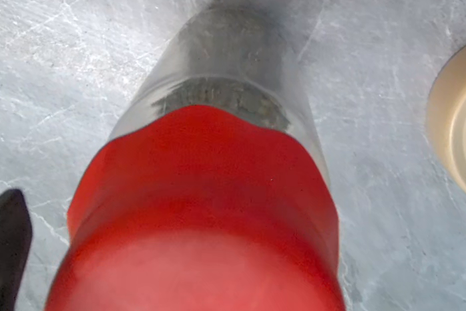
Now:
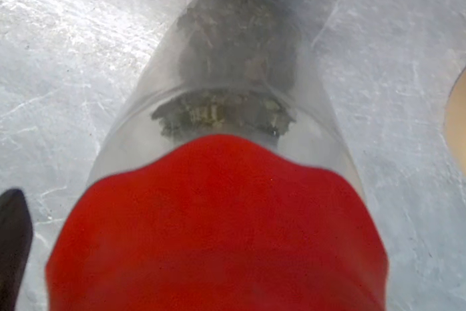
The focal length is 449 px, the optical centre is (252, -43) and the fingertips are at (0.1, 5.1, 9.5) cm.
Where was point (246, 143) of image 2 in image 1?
[224, 116]
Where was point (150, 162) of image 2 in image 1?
[138, 130]
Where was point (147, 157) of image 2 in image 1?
[136, 128]
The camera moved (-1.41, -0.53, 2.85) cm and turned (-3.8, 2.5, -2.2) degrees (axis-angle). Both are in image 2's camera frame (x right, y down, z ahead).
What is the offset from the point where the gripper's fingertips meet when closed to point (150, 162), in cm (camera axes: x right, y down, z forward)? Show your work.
Match in image 1: (138, 130)
Lens distortion: small
Corrected for the turn = (138, 130) rotated by (3.8, -2.5, 2.2) degrees = (114, 94)
Shift in y = 94 - 162 = -68 px
Pixels from centre = 94 - (-43) = 137 px
Depth = (focal length · move down - pixels from centre · move ahead) / shift = (449 · (-0.53) - 137 · 2.85) / (-68) = (-237.97 - 390.45) / (-68) = -628.42 / (-68) = 9.2 cm
Right of the camera ≈ -2.1 cm
Down from the camera ≈ 3.9 cm
From the fingertips = (right, down, depth) - fingertips = (-2.1, 3.9, 9.2) - (0.1, 5.1, 9.5) = (-2.2, -1.2, -0.3) cm
Would the fingertips close on that exact spot? maybe
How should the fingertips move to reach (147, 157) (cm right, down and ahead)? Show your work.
Match in image 1: (136, 128)
Lens distortion: small
Corrected for the turn = (136, 128) rotated by (3.8, -2.5, 2.2) degrees = (112, 92)
Shift in y = 92 - 157 = -65 px
Pixels from centre = 92 - (-43) = 135 px
Depth = (focal length · move down - pixels from centre · move ahead) / shift = (449 · (-0.53) - 135 · 2.85) / (-65) = (-237.97 - 384.75) / (-65) = -622.72 / (-65) = 9.6 cm
Right of the camera ≈ -2.2 cm
Down from the camera ≈ 4.0 cm
From the fingertips = (right, down, depth) - fingertips = (-2.2, 4.0, 9.6) - (0.1, 5.1, 9.5) = (-2.3, -1.1, 0.1) cm
Would the fingertips close on that exact spot? maybe
